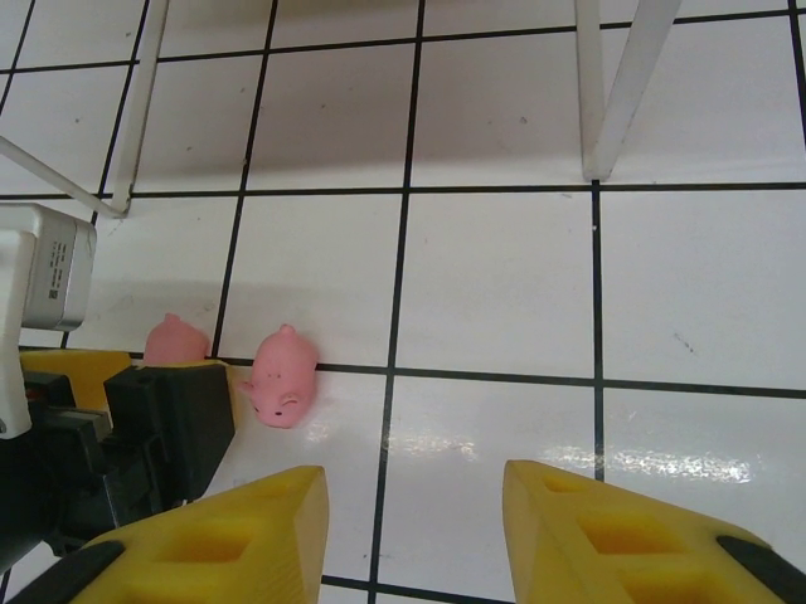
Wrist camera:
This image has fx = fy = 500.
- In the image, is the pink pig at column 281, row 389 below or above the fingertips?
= above
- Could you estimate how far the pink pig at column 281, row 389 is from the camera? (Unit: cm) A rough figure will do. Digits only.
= 24
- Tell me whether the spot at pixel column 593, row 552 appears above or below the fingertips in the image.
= below
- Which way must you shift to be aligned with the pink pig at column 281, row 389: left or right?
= left
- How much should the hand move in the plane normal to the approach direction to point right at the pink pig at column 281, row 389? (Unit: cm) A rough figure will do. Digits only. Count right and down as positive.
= -6, 7
